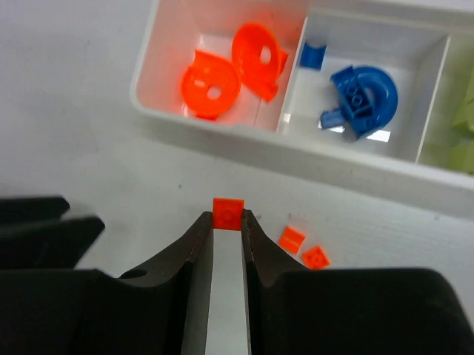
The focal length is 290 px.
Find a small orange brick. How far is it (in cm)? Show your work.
Position in the image: (292, 238)
Edges: (282, 235), (301, 245)
Apparent span = √((301 - 282)² + (245 - 235)²) = 21 px
Actual span ≈ 1.6 cm
Distance from the camera = focal length · actual span / apparent span = 290 · 1.6 / 21 = 22.1 cm
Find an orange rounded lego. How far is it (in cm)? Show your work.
Position in the image: (211, 72)
Edges: (184, 74), (235, 99)
Apparent span = √((235 - 184)² + (99 - 74)²) = 57 px
Actual span ≈ 4.5 cm
Distance from the camera = focal length · actual span / apparent span = 290 · 4.5 / 57 = 22.9 cm
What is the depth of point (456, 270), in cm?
20.4
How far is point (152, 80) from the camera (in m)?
0.203
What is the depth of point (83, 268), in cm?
26.1
